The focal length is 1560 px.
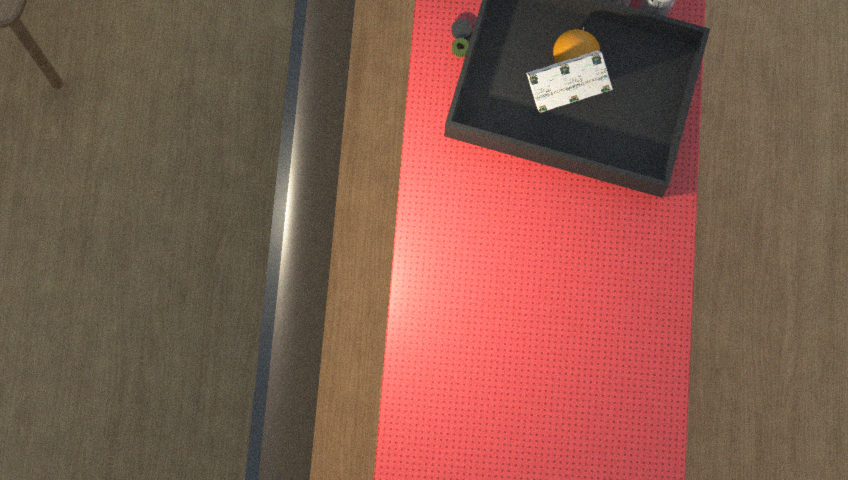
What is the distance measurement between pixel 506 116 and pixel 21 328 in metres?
1.365

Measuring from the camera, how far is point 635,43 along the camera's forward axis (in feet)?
9.246

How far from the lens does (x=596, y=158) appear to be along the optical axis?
2770 millimetres

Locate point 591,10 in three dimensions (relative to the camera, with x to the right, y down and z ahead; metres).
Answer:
(0.300, -0.411, 2.801)

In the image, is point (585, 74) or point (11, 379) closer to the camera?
point (585, 74)

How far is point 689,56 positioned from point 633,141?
0.191 meters

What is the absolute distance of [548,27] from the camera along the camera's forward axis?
9.264 feet

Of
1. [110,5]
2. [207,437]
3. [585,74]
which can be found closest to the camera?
[585,74]

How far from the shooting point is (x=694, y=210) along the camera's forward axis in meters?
2.754

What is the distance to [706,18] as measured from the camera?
3714mm

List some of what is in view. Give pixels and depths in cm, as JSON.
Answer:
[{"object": "cap", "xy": [461, 29], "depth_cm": 281.2}]

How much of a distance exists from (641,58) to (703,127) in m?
0.884

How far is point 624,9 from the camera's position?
108.50 inches

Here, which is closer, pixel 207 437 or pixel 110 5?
pixel 207 437

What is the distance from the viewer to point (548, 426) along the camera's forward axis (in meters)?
2.668

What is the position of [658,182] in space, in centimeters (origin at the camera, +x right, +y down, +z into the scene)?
(40.3, -9.9, 268.7)

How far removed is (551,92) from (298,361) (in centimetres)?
70.7

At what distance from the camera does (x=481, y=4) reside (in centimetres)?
275.6
